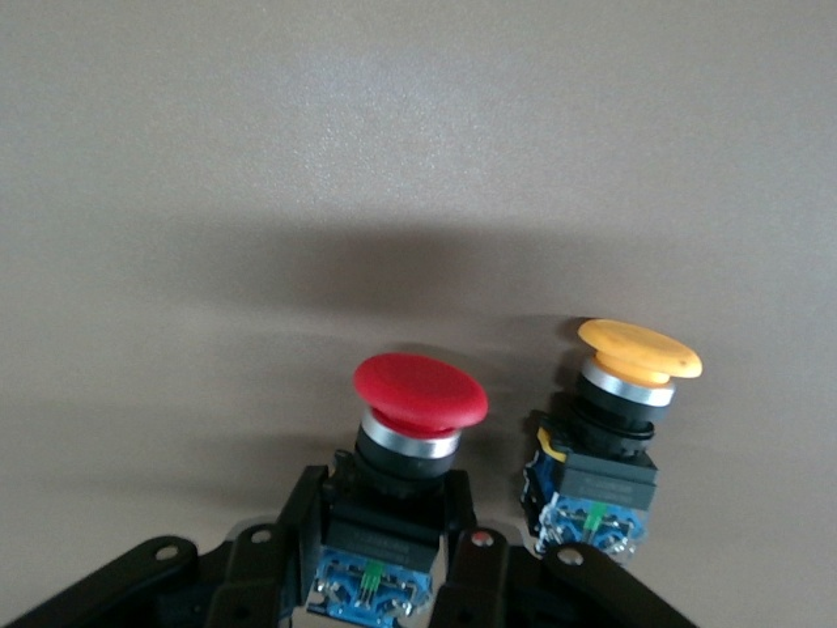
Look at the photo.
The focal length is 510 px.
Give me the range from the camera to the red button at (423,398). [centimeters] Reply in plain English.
The red button at (423,398) appears at a camera distance of 13.6 cm.

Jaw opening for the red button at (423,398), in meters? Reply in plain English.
The physical width of the red button at (423,398) comes out to 0.035 m.

